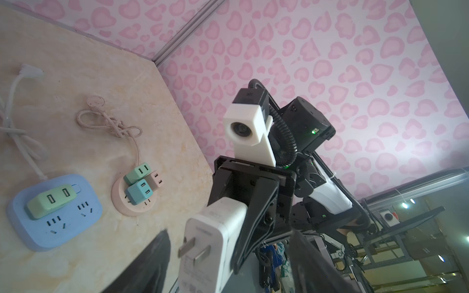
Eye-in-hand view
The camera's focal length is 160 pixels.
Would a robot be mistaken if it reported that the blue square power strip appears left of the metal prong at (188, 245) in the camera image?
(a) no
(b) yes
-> a
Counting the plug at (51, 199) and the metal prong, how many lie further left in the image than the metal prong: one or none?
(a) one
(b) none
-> a
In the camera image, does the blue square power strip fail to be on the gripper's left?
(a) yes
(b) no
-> b
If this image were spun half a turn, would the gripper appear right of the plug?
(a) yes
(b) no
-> b
